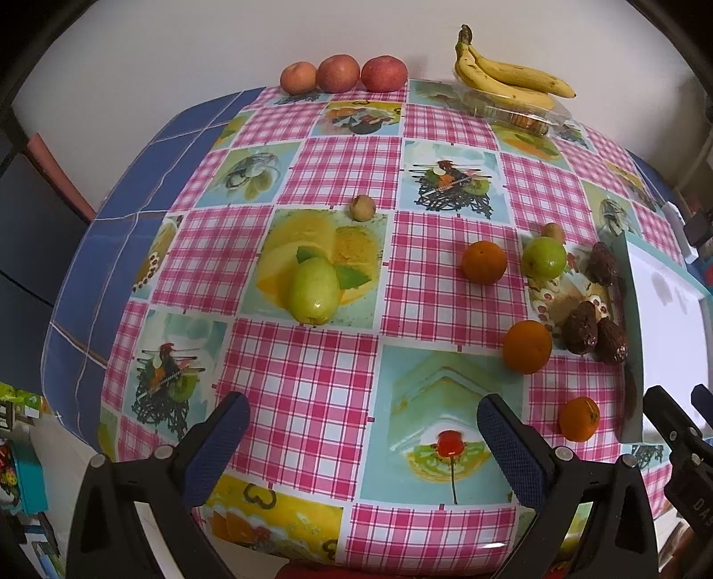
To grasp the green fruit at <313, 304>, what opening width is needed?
approx. 3.4 cm
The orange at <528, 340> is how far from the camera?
approx. 15.8 cm
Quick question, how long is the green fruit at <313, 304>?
approx. 4.8 cm
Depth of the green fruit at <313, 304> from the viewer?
approx. 17.7 cm
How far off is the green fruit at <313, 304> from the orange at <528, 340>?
approx. 14.7 cm
